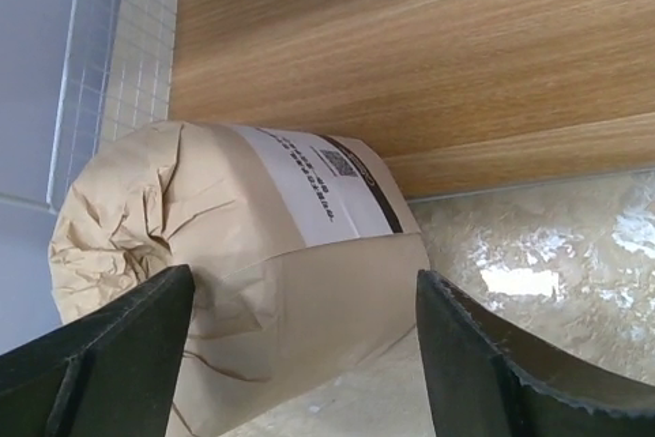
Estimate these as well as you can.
How far is the tan roll displaced sideways from the gripper fingers?
17 millimetres left.
Compute the distance from the fingertips to the bottom board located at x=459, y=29.
Approximately 158 millimetres.
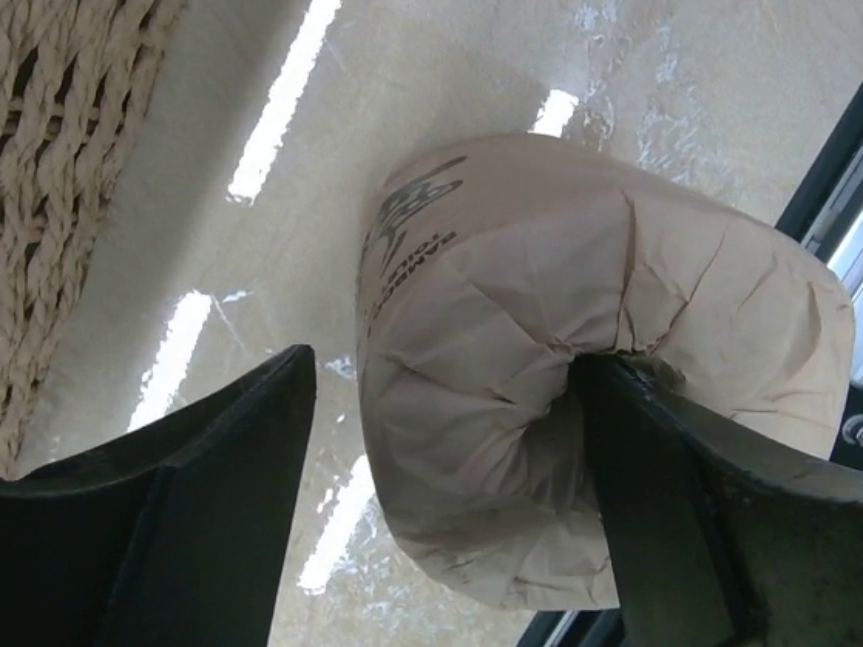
How far is the woven wicker basket located at x=51, y=93 displaced sideways from the gripper fingers?
93 millimetres left.
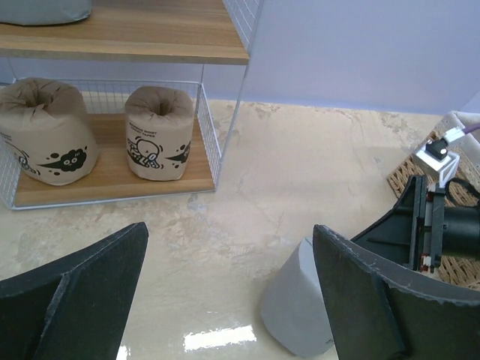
How far is the tan rolls located at x=160, y=133 displaced sideways from the gripper fingers?
106 millimetres left.
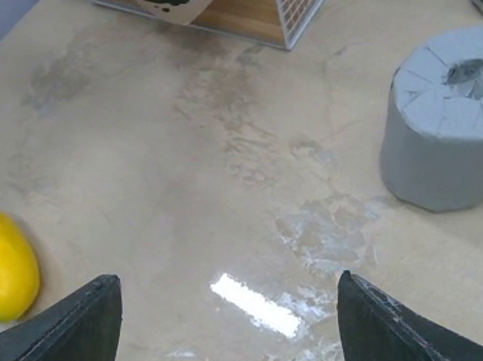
How far is the yellow fruit displaced sideways from the gripper fingers?
207 millimetres left.
